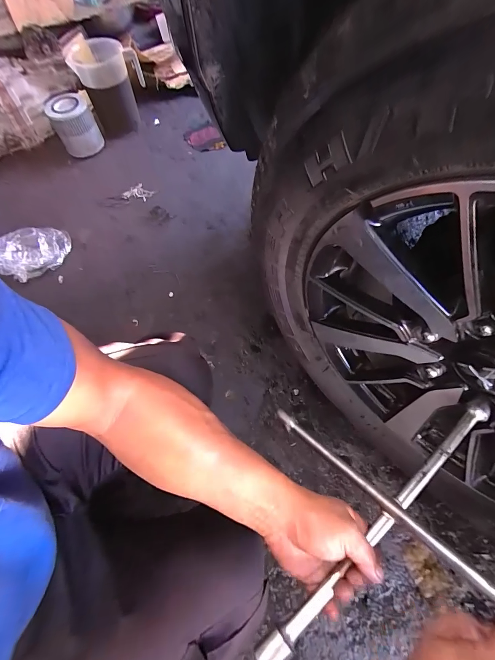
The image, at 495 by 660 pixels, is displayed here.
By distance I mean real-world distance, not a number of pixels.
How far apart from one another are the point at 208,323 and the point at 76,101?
0.970m

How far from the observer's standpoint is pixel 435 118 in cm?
19.4

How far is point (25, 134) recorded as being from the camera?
1132 mm

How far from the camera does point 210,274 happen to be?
37.90 inches

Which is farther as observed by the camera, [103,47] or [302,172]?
[103,47]

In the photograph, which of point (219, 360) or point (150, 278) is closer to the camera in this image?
point (219, 360)

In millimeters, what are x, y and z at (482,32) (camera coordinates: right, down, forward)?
(116, -147, 155)

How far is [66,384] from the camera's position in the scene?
0.855 ft

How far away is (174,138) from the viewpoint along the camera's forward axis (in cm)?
126.1

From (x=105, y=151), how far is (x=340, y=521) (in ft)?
4.640

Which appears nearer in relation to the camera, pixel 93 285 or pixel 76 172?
pixel 93 285

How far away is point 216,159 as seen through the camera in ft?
3.890

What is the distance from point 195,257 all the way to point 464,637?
3.087 feet

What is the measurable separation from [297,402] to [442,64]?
0.728 metres

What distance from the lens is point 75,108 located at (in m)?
1.117

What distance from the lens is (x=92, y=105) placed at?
119.9 cm

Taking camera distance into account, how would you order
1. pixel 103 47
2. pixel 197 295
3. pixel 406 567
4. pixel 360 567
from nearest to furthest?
1. pixel 360 567
2. pixel 406 567
3. pixel 197 295
4. pixel 103 47

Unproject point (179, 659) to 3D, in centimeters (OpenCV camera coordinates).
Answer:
(-8.2, 40.0, 38.0)

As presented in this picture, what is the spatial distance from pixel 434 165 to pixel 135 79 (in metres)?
1.521

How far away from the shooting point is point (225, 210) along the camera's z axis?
116.3cm

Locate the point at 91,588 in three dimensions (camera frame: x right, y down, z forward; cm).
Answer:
(-19.0, 31.5, 38.3)

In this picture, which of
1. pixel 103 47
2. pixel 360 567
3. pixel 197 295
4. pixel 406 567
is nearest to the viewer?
pixel 360 567

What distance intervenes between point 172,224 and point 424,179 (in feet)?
3.200
